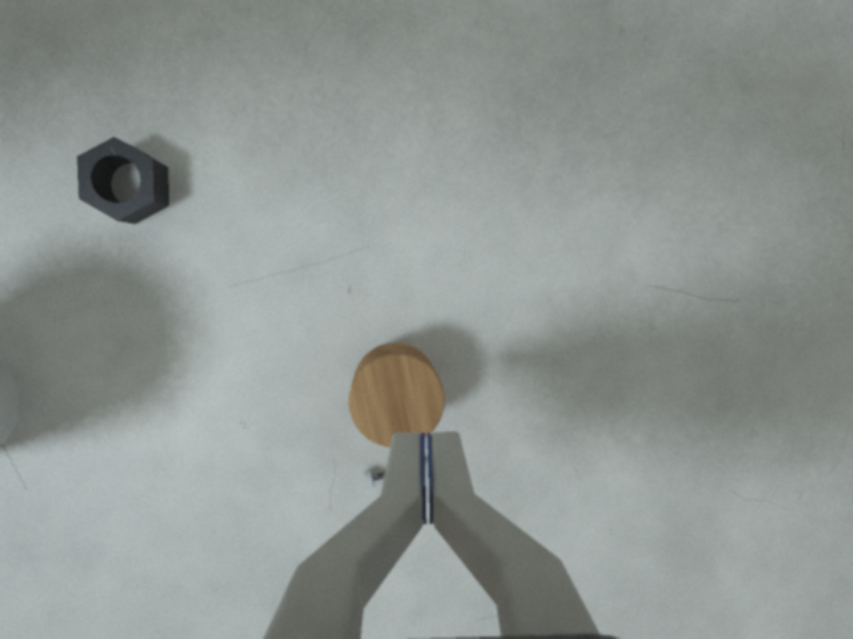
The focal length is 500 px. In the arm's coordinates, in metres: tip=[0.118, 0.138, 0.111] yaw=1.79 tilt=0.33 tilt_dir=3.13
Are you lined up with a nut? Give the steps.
Nut: pixel (103, 172)
Going straight down, the gripper lands at: (418, 417)
Error right in the picture ~ -0.112 m
Error up in the picture ~ 0.091 m
Picture right, in the arm's axes = (cos(yaw), sin(yaw)) = (cos(1.79), sin(1.79)) = (-0.217, 0.976)
Picture up, in the arm's axes = (-sin(yaw), cos(yaw)) = (-0.976, -0.217)
Move = error right * picture right + error up * picture up = -0.112 * (-0.217, 0.976) + 0.091 * (-0.976, -0.217) = (-0.065, -0.129) m
New position = tip + move = (0.118, 0.138) + (-0.065, -0.129) = (0.053, 0.009) m
Distance to move = sqrt((-0.065)**2 + (-0.129)**2) = 0.144 m
Lined up (within 0.02 m)? 0.144 >= 0.02, so no
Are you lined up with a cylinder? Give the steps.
Cylinder: pixel (395, 393)
Going straight down, the gripper lands at: (418, 417)
Error right in the picture ~ -0.008 m
Error up in the picture ~ 0.010 m
Picture right, in the arm's axes = (cos(yaw), sin(yaw)) = (cos(1.79), sin(1.79)) = (-0.217, 0.976)
Picture up, in the arm's axes = (-sin(yaw), cos(yaw)) = (-0.976, -0.217)
Move = error right * picture right + error up * picture up = -0.008 * (-0.217, 0.976) + 0.010 * (-0.976, -0.217) = (-0.008, -0.010) m
New position = tip + move = (0.118, 0.138) + (-0.008, -0.010) = (0.110, 0.128) m
Distance to move = sqrt((-0.008)**2 + (-0.010)**2) = 0.013 m
Lined up (within 0.02 m)? 0.013 < 0.02, so yes
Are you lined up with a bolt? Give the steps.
Bolt: pixel (373, 478)
Going straight down, the gripper lands at: (418, 417)
Error right in the picture ~ -0.017 m
Error up in the picture ~ -0.032 m
Picture right, in the arm's axes = (cos(yaw), sin(yaw)) = (cos(1.79), sin(1.79)) = (-0.217, 0.976)
Picture up, in the arm's axes = (-sin(yaw), cos(yaw)) = (-0.976, -0.217)
Move = error right * picture right + error up * picture up = -0.017 * (-0.217, 0.976) + (-0.032) * (-0.976, -0.217) = (0.035, -0.010) m
New position = tip + move = (0.118, 0.138) + (0.035, -0.010) = (0.153, 0.128) m
Distance to move = sqrt(0.035**2 + (-0.010)**2) = 0.036 m
Lined up (within 0.02 m)? 0.036 >= 0.02, so no
